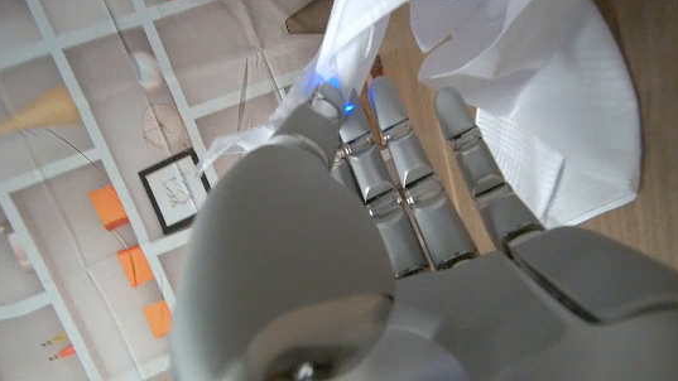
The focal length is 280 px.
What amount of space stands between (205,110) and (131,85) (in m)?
0.11

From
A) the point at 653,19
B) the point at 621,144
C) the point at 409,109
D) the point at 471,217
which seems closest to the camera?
the point at 653,19

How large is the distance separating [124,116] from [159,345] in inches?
14.28

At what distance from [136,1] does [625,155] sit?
24.84 inches

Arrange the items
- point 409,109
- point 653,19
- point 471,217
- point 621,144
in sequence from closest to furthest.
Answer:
point 653,19
point 621,144
point 471,217
point 409,109

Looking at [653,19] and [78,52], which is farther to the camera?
[78,52]

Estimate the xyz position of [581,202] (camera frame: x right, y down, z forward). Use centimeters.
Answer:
(18.1, 0.8, 20.0)

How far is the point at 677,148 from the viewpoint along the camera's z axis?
5.45 inches

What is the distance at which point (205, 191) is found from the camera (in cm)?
49.6

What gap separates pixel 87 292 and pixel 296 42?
0.52 metres

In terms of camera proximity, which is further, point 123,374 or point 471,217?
point 123,374

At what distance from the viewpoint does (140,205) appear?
488mm

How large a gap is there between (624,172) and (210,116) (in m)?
0.52

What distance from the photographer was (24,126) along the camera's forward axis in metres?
0.47

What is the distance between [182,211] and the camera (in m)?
0.49

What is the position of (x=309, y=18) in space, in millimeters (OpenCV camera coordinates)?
(-48, -271, 495)

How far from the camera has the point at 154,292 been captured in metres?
0.50

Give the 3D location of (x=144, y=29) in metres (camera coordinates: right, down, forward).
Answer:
(-0.308, -0.235, 0.473)

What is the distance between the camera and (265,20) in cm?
48.8

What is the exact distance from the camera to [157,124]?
483 mm

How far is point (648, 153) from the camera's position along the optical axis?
0.498 ft

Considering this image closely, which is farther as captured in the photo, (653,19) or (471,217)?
(471,217)

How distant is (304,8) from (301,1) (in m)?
0.01
